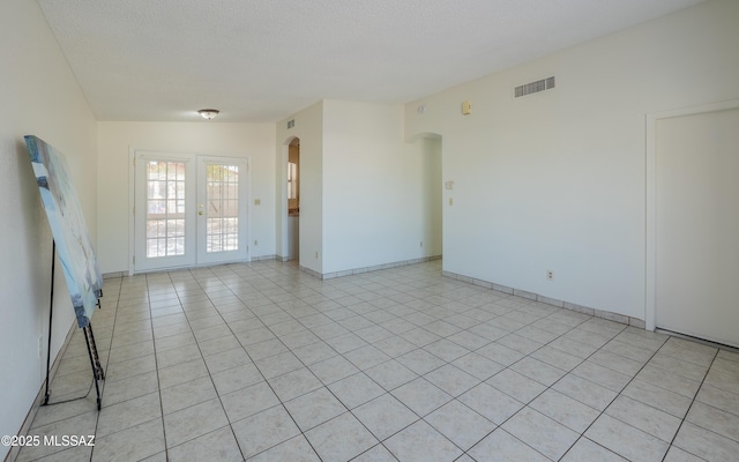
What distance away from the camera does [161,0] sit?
2492 millimetres

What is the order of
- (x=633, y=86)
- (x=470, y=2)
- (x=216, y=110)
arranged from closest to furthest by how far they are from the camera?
(x=470, y=2) → (x=633, y=86) → (x=216, y=110)

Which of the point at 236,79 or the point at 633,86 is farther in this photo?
the point at 236,79

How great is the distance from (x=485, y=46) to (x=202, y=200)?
538 centimetres

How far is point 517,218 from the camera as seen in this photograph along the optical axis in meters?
4.47

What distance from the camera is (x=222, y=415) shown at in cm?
210

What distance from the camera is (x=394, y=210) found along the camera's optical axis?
623 centimetres

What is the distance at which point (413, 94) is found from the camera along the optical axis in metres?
5.31

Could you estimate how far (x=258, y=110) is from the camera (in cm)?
566

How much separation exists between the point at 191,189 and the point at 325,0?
4802 millimetres

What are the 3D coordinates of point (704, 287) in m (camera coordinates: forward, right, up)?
(3.10, 3.10, -0.52)

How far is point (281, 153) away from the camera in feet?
22.6

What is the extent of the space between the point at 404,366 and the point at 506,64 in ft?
12.4

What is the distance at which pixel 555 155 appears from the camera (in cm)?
399

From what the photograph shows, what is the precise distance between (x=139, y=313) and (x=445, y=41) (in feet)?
15.0

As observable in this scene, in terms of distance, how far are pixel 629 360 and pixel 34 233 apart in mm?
4485

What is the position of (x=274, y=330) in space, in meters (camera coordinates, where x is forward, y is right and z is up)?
(3.42, -0.97, -1.02)

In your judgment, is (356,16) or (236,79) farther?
(236,79)

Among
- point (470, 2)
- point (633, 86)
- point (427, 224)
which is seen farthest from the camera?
point (427, 224)

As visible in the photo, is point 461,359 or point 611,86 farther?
point 611,86

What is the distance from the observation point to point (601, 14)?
301 cm

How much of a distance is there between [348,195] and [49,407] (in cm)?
427

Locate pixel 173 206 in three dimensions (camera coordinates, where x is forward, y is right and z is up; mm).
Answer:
(6102, -3570, 453)
